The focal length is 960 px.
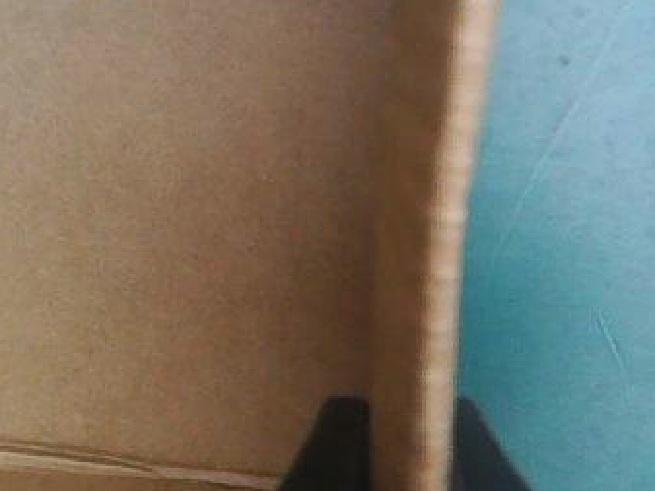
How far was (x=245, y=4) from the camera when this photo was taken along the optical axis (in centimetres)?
17.4

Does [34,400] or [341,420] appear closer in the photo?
[341,420]

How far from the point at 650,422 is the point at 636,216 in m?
0.04

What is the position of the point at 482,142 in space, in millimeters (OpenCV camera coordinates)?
(31, -20, 187)

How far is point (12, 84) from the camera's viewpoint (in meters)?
0.18

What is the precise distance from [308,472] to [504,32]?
0.370 ft

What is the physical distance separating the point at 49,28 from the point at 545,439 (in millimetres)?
125

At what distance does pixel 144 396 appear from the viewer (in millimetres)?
191

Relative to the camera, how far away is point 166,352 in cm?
18.8

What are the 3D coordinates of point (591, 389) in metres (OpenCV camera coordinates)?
(0.053, 0.029, 0.191)

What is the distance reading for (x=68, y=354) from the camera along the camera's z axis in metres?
0.19

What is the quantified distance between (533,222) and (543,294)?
1.5cm

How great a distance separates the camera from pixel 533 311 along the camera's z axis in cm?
19.0

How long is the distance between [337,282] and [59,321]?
56mm

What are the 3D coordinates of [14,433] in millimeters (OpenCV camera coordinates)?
(-62, 37, 197)

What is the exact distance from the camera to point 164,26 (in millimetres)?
177

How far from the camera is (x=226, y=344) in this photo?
186 mm

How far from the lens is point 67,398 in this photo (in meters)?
0.19

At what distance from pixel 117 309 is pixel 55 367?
18mm

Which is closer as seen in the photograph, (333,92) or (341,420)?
(341,420)
